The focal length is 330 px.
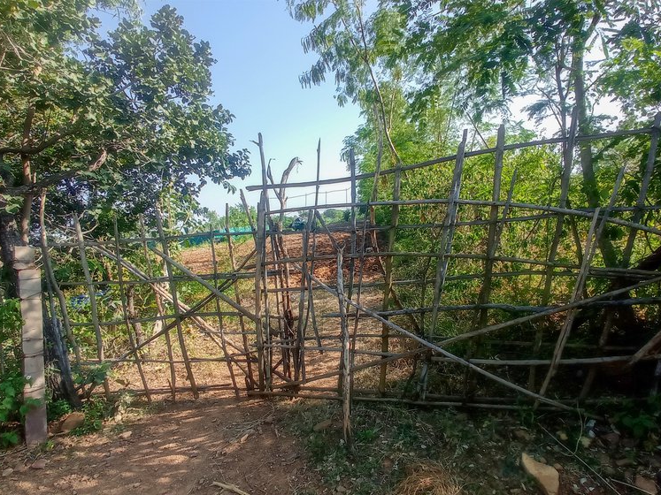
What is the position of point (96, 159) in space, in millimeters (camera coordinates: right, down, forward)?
(-2789, -1053, 4048)

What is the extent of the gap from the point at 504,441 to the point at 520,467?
265 millimetres

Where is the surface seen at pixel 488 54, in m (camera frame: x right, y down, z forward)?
(1.52, -1.86, 3.18)

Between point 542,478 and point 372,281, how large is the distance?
5.17 meters

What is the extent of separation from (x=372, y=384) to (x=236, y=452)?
60.5 inches

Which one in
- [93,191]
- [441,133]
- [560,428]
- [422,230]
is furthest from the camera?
[441,133]

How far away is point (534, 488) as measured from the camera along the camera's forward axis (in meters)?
2.34

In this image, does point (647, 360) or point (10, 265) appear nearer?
point (647, 360)

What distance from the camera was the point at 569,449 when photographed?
256 cm

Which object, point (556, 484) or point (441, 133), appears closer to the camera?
point (556, 484)

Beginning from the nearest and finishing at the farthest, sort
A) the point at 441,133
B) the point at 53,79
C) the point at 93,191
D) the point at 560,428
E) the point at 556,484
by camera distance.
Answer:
1. the point at 556,484
2. the point at 560,428
3. the point at 53,79
4. the point at 93,191
5. the point at 441,133

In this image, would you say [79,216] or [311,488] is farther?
[79,216]

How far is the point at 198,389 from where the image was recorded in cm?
402

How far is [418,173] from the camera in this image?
657cm

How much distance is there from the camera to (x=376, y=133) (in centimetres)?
1242

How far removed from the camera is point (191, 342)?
562 cm

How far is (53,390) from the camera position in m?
3.73

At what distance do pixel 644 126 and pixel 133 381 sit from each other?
20.8 feet

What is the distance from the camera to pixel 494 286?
3770mm

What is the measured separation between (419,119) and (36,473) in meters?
5.58

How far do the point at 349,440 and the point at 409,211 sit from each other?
14.7 ft

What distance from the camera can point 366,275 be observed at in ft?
25.8

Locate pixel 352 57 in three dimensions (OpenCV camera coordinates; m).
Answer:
(0.63, -5.32, 9.34)
